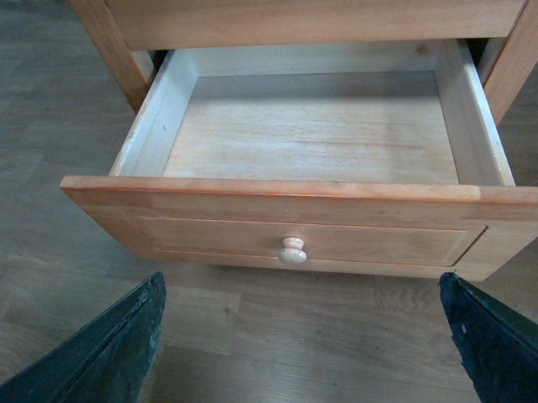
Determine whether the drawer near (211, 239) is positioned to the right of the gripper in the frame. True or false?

False

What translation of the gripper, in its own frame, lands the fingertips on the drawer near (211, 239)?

6.3 cm to the left, 11.5 cm down, 18.0 cm forward

